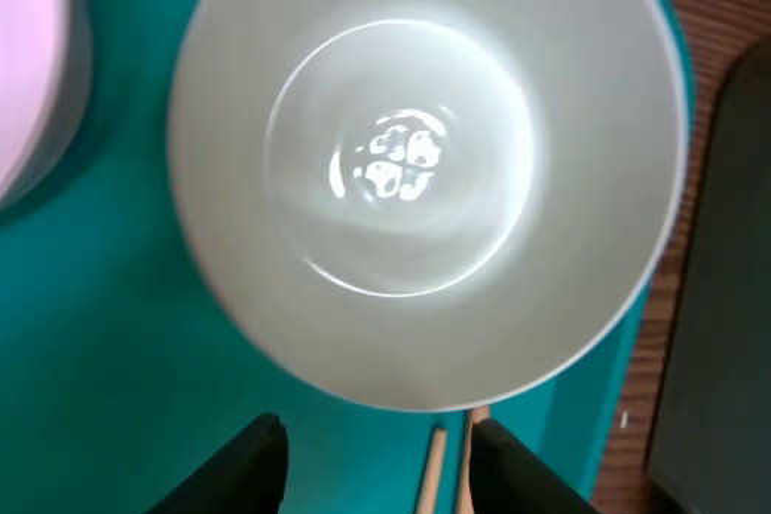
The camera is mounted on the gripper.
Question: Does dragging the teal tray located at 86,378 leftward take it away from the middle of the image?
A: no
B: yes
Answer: B

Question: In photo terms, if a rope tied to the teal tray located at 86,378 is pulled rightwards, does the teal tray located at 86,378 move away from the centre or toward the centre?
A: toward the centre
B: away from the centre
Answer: A

